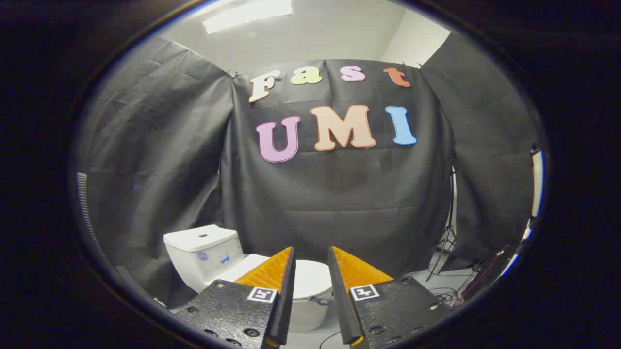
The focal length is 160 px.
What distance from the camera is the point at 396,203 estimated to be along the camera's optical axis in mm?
739

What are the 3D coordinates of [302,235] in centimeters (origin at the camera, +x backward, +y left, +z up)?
(-79.0, 7.0, -35.7)

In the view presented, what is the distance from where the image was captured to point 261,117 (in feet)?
3.008

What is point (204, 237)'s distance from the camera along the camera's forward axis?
0.452 meters

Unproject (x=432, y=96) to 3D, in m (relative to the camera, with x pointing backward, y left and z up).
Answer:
(-0.738, -0.873, 0.702)

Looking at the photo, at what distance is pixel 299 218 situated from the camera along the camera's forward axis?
80.3cm

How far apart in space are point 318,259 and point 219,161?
940 millimetres

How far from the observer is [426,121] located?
2.428 feet

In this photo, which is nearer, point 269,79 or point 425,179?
point 425,179

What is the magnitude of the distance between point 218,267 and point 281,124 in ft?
3.011

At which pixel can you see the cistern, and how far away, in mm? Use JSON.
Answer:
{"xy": [201, 249], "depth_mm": 360}

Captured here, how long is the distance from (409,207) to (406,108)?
713 mm

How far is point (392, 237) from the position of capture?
0.725 meters

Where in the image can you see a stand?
(447, 244)

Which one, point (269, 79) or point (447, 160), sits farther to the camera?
point (269, 79)

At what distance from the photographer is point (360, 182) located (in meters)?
0.782

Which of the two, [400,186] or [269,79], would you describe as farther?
[269,79]

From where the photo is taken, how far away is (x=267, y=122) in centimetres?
90.3

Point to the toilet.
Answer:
(311,310)

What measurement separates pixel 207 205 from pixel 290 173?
558 mm
